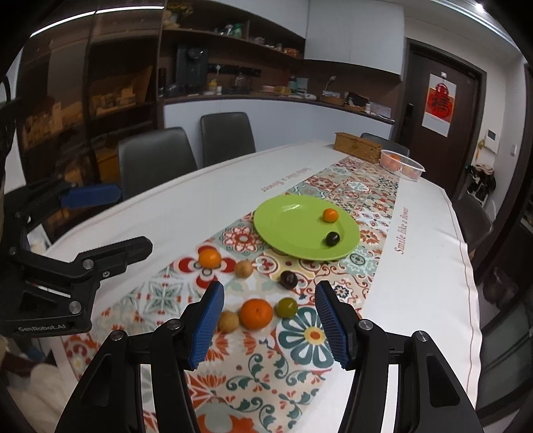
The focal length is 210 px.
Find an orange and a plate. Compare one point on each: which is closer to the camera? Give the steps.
Orange: pixel (256, 313), depth ≈ 23.1 cm
Plate: pixel (289, 223), depth ≈ 43.0 cm
Depths: 23.1 < 43.0
Answer: orange
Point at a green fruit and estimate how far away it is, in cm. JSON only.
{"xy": [287, 307], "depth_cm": 25.2}
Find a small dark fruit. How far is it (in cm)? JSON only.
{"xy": [332, 239], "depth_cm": 36.9}
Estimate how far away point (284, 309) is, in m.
0.251
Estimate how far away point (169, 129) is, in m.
0.836
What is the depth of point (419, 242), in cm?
42.6
